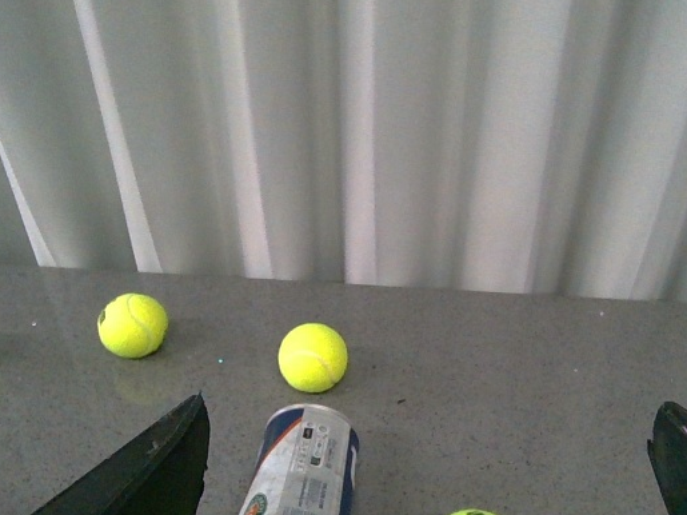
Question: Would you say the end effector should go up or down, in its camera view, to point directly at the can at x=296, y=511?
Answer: Camera frame says down.

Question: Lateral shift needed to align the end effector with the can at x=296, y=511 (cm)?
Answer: Roughly 5.8 cm left for the can at x=296, y=511.

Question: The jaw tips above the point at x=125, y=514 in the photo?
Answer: Yes.

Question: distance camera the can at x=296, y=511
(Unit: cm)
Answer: Somewhere near 32.1 cm.

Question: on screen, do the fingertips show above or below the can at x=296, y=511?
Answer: In the photo, the fingertips are above the can at x=296, y=511.

